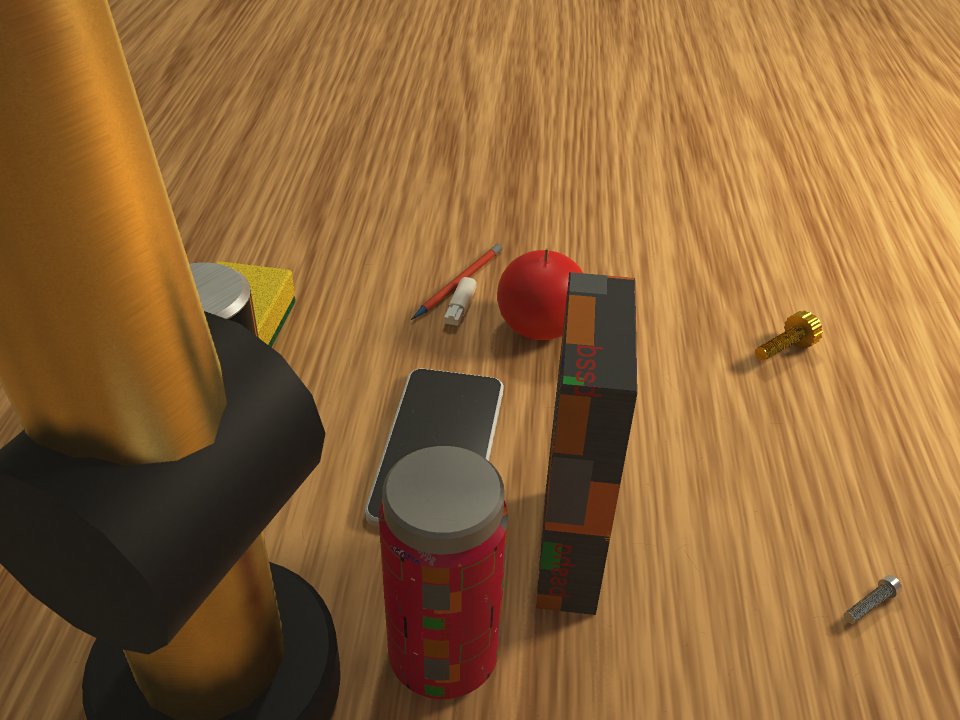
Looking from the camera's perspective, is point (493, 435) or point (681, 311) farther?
point (681, 311)

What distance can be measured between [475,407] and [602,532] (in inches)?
7.54

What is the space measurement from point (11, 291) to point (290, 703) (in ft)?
0.869

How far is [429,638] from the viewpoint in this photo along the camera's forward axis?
46.1 centimetres

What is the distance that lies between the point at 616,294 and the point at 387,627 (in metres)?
0.213

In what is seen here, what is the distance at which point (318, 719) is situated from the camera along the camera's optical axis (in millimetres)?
472

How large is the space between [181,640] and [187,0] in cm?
108.9

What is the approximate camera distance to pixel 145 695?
1.496ft

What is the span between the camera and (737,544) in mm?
589

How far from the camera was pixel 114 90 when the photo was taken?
0.925ft

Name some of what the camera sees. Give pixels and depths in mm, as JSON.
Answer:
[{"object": "pen", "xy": [456, 280], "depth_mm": 783}, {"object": "jar", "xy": [443, 569], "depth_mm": 423}]

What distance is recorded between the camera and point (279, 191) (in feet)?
2.945

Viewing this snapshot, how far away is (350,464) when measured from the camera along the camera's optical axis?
63.2cm

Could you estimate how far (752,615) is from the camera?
0.550 meters

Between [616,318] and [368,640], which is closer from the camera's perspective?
[616,318]

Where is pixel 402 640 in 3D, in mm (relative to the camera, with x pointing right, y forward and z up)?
(-40, 475, -144)

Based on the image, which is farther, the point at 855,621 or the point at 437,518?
the point at 855,621

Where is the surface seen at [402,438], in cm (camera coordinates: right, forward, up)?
(-5.4, 64.1, -5.4)
